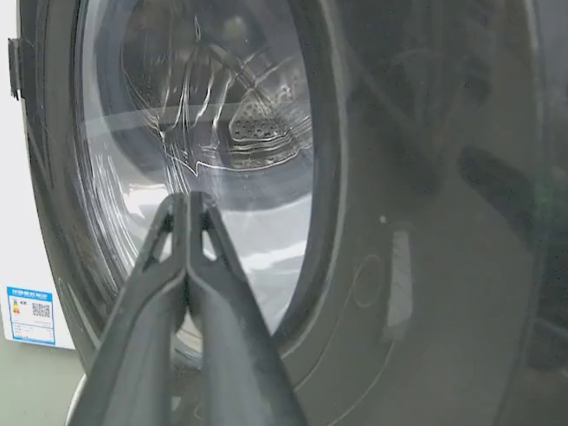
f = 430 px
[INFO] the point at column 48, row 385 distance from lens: 59.4 centimetres
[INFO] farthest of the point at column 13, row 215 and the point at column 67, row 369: the point at column 67, row 369
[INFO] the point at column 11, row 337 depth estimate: 60.4 centimetres
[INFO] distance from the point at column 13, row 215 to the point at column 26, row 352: 26.9 centimetres
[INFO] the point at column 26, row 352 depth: 62.9 centimetres
